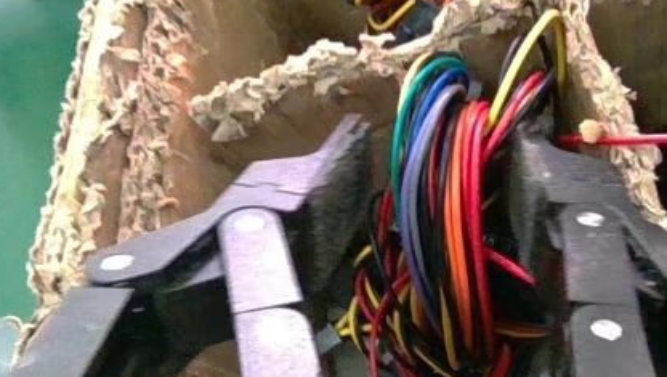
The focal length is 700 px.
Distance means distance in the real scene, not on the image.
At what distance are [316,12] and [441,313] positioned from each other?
0.153 m

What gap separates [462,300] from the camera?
0.165m

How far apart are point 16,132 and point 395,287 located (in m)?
1.633

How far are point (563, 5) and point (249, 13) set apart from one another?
0.398 feet

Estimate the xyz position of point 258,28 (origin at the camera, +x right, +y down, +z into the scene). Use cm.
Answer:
(-2.6, -5.8, 24.9)

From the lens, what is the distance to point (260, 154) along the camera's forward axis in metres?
0.194

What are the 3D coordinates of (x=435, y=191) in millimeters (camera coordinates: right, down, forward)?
(23, 1, 157)

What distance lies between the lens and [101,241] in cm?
15.6

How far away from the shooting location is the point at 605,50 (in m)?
0.177

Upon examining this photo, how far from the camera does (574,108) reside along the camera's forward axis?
0.156 meters

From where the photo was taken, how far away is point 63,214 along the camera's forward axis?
15.4cm

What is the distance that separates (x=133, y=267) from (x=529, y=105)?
0.315 feet

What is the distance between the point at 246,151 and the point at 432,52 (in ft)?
0.193

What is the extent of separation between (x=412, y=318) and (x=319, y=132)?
55mm

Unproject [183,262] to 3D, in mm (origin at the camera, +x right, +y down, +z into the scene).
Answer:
(-21, 10, 103)

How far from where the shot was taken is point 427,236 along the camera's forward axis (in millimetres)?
163

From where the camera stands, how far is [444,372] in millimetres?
183

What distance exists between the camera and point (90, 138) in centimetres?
16.3
